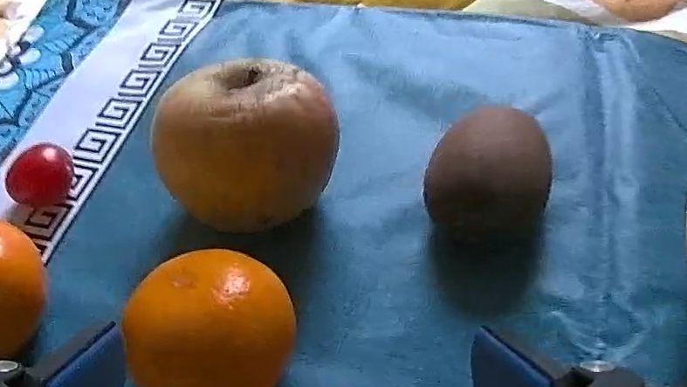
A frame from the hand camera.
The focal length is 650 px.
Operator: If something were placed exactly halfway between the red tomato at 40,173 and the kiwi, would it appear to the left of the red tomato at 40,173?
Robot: no
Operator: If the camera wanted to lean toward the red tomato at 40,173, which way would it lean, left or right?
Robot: left
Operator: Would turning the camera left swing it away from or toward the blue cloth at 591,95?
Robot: away from
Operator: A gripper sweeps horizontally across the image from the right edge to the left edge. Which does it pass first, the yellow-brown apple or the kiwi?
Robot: the kiwi
